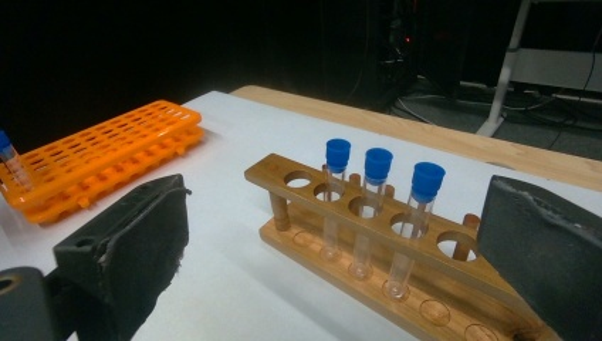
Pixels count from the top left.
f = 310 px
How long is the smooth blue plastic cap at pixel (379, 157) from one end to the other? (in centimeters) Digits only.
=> 2.2
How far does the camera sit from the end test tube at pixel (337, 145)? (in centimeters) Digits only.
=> 20.0
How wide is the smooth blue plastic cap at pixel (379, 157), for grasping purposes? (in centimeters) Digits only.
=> 1.4
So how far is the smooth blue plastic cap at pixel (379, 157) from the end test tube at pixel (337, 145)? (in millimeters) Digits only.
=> 30
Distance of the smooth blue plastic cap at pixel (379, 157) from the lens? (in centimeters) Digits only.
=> 18.4
